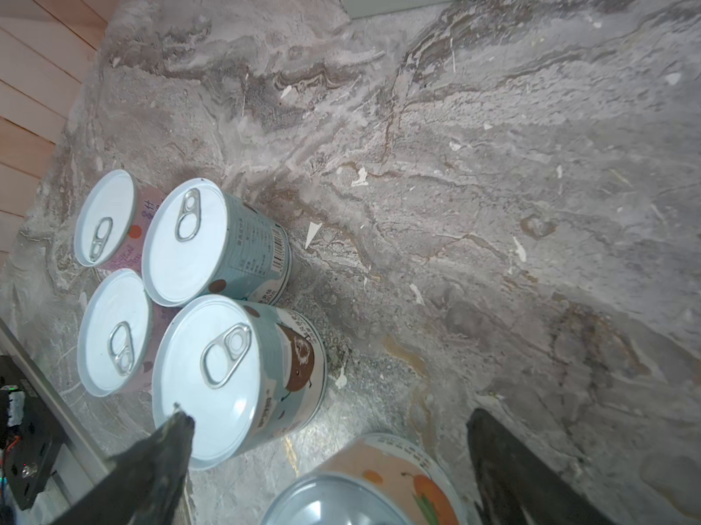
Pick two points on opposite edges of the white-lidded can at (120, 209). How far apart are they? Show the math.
Actual size ≈ 6.8 cm
Edge pixels: (101, 268), (131, 176)
Size in pixels = √((131 − 101)² + (268 − 176)²) = 97 px
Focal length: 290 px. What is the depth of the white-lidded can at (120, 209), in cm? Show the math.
Depth = focal length × actual size ÷ size in pixels = 290 × 6.8 ÷ 97 = 20.3 cm
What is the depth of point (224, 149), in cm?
28.0
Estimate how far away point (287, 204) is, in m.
0.228
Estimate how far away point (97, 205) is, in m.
0.239
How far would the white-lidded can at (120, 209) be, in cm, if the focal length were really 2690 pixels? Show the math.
Depth = focal length × actual size ÷ size in pixels = 2690 × 6.8 ÷ 97 = 188.6 cm
